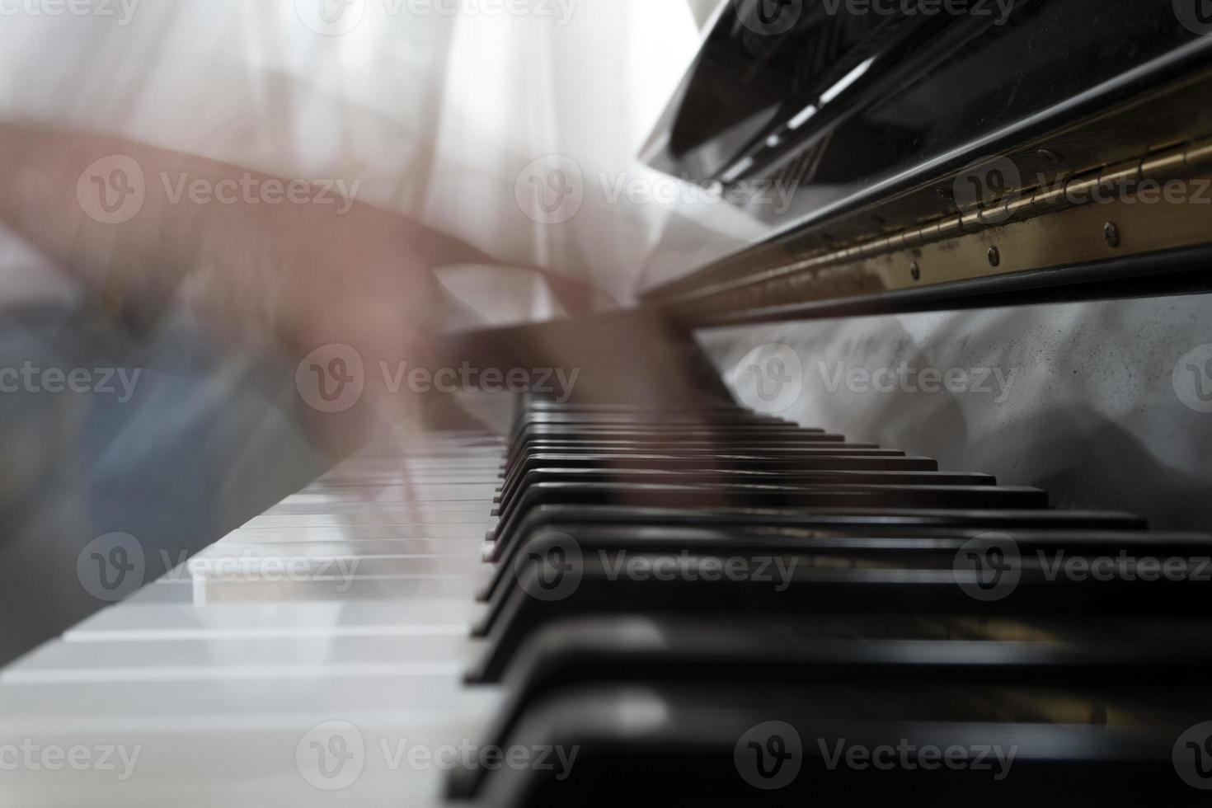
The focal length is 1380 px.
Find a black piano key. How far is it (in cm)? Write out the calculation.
Location: (843, 542)
Edge pixels: (497, 566), (1206, 542)
Span in the image = sqrt((1206 - 497)^2 + (566 - 542)^2) = 709 px
True span: about 9.1 cm
Depth = focal length * true span / span in the image = 1380 * 9.1 / 709 = 17.7 cm
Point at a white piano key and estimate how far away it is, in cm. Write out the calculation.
Location: (281, 619)
Edge pixels: (67, 634), (481, 616)
Span in the image = sqrt((481 - 67)^2 + (634 - 616)^2) = 414 px
True span: about 5.1 cm
Depth = focal length * true span / span in the image = 1380 * 5.1 / 414 = 17.0 cm
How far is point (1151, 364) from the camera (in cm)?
19.7
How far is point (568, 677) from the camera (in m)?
0.140
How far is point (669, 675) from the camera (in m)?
0.140
